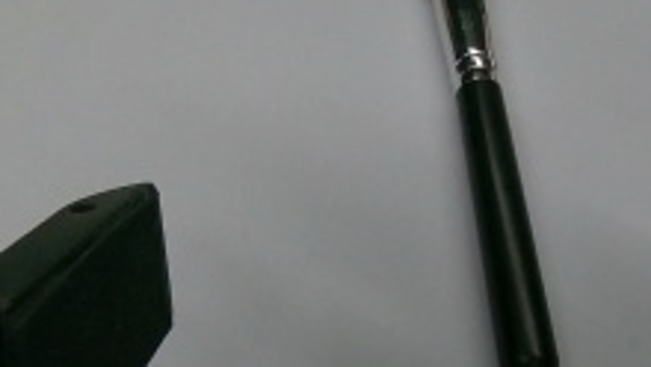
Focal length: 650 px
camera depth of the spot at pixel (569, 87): 17 centimetres.
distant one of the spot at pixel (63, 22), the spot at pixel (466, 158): The spot at pixel (63, 22).
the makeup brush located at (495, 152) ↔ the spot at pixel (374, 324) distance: 5 centimetres.
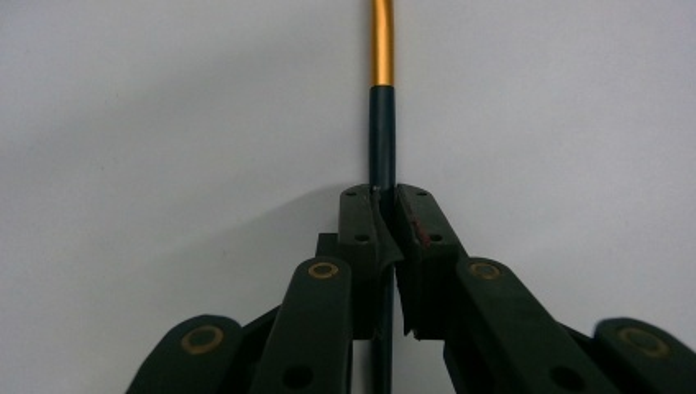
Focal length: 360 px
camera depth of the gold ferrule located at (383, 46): 11 centimetres.
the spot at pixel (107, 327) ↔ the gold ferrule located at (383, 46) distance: 12 centimetres.
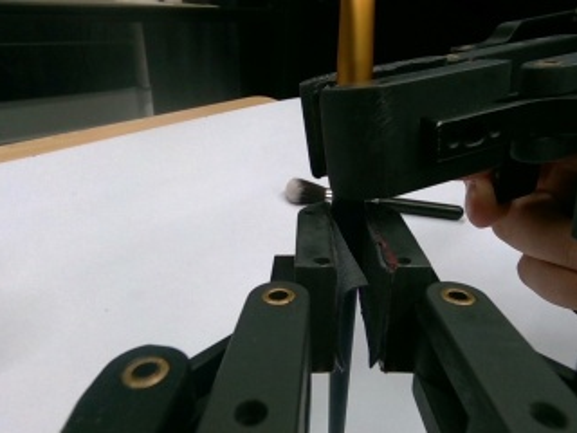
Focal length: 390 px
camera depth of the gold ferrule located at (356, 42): 10 centimetres.
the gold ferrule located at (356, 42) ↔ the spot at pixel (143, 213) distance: 26 centimetres.
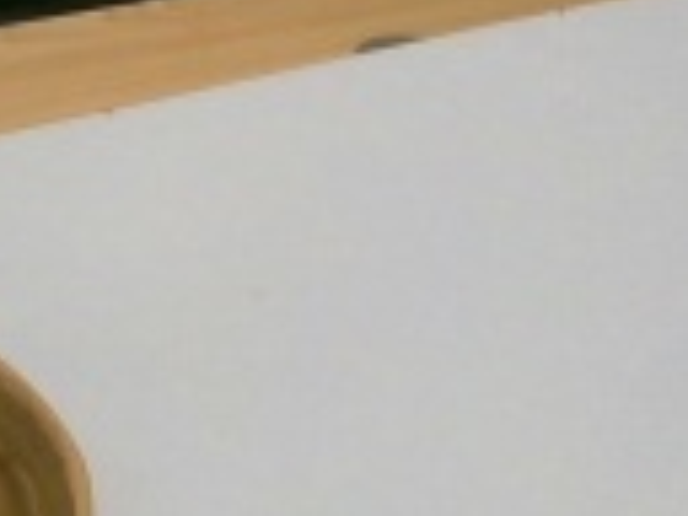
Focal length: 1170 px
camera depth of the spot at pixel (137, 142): 37 centimetres.
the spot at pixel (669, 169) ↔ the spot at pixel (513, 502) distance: 17 centimetres.
